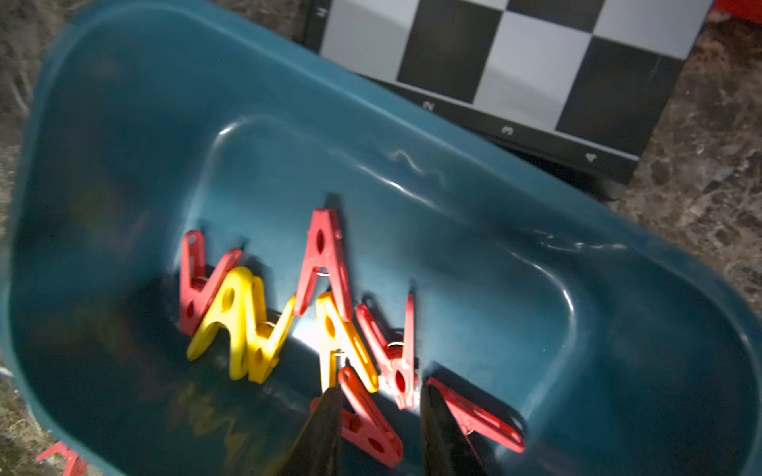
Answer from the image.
**Question:** In the direction the gripper is pointing, how far off is the black-and-grey checkered board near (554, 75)? Report lengths in m. Round it. Answer in a sentence.
**Answer:** The along-axis distance from the fingertips to the black-and-grey checkered board works out to 0.05 m.

**Question:** By how much, and which way, is the yellow clothespin near (339, 336) off to the side of the gripper? Report lengths in m. Round it. Answer in a sentence.
**Answer:** In the left-right direction, the yellow clothespin near (339, 336) is displaced from the claw by 0.02 m left.

**Question:** In the gripper's camera frame: up or down to point at the black-and-grey checkered board? Answer in a sentence.
**Answer:** In my own camera frame, to point at the black-and-grey checkered board I have to go up.

**Question:** State whether the black-and-grey checkered board appears left or right of the gripper. Answer in a sentence.
**Answer:** Relative to the end effector, the black-and-grey checkered board falls on the right.

**Question:** How far must I translate sideways so my jaws align with the red clothespin near (395, 357)? Report lengths in m. Round it. Answer in a sentence.
**Answer:** To be in line with the red clothespin near (395, 357), the fingertips should slide 0.01 m right.

**Question:** How far does the TCP still need to travel forward to reach the level of the yellow clothespin near (339, 336)? Report lengths in m. Round it. Answer in a sentence.
**Answer:** The forward distance from the fingertips along the tool axis to the yellow clothespin near (339, 336) is 0.05 m.

